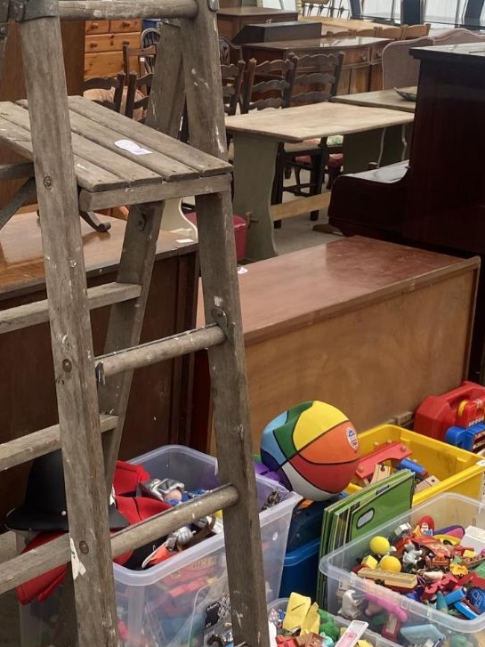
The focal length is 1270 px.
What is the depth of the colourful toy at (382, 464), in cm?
368.6
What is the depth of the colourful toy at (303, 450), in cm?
328.1
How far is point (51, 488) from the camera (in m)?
2.850
